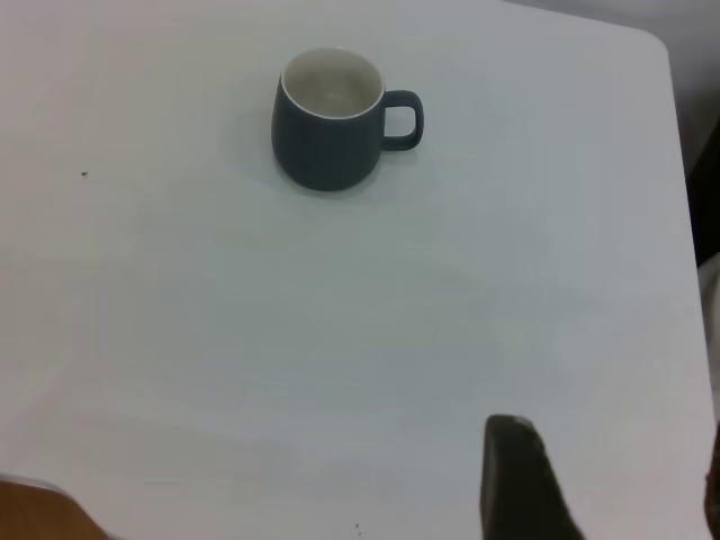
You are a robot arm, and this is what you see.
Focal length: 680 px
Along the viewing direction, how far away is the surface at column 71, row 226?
About 0.538m.
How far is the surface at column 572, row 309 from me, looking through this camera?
The depth is 0.541m.
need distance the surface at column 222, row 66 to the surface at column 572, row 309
0.381m
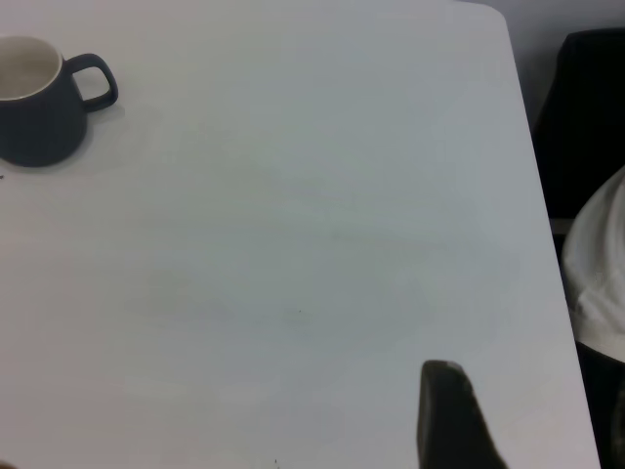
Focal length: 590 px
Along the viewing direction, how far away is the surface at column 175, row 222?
About 0.537m.
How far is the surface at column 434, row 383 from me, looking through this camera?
The depth is 0.114m.
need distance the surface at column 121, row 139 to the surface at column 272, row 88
0.166m
